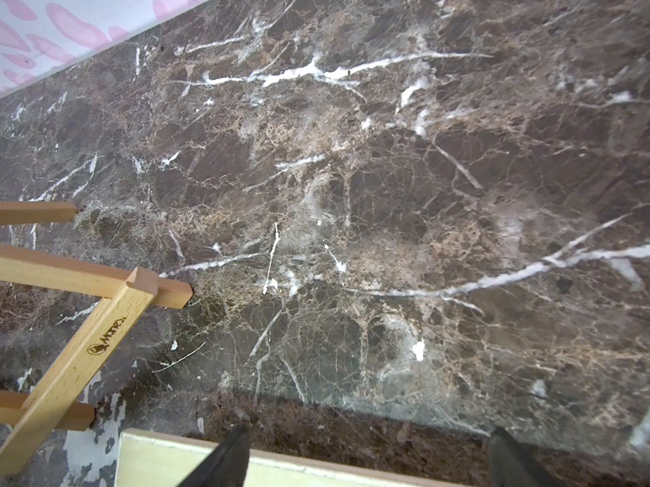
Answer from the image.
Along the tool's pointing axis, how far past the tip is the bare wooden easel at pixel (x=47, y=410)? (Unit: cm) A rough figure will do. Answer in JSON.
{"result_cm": 8}
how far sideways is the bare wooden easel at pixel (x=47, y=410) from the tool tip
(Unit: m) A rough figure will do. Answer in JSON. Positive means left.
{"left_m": 0.25}
